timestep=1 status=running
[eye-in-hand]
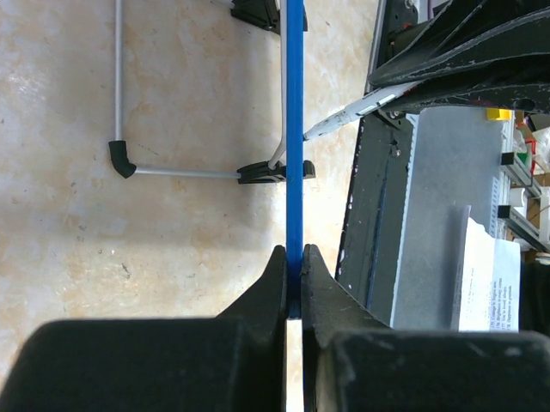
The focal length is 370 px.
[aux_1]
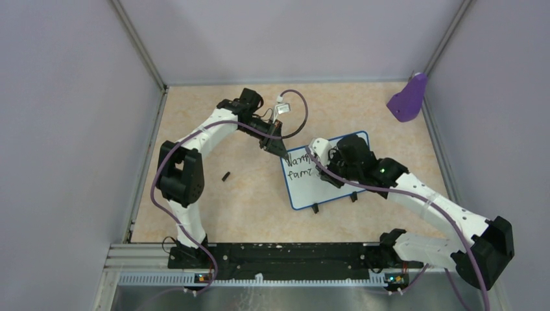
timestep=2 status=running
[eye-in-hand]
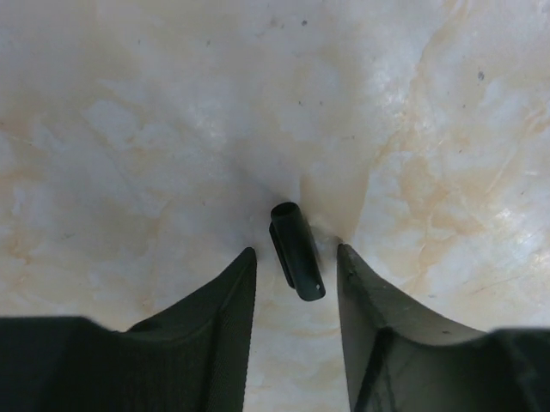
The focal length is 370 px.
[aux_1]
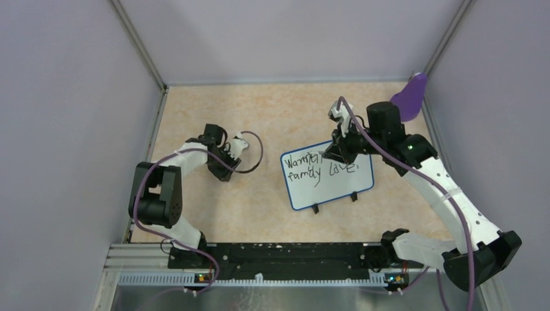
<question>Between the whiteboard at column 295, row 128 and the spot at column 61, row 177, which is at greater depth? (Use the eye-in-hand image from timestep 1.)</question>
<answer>The spot at column 61, row 177.</answer>
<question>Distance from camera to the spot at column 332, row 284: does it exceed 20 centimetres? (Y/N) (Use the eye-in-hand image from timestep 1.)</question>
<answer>N.</answer>
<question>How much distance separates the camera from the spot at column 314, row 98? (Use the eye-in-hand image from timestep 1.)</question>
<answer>Around 39.8 centimetres.</answer>
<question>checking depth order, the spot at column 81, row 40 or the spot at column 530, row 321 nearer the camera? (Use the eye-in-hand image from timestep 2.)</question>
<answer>The spot at column 81, row 40.</answer>
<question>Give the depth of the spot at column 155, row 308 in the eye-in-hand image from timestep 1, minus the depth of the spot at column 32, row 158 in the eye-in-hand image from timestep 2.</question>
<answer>14.3 centimetres.</answer>
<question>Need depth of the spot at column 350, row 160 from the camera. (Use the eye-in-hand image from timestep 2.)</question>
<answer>Around 12.6 centimetres.</answer>
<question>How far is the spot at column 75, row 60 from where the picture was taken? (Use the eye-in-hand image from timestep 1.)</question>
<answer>Around 24.4 centimetres.</answer>
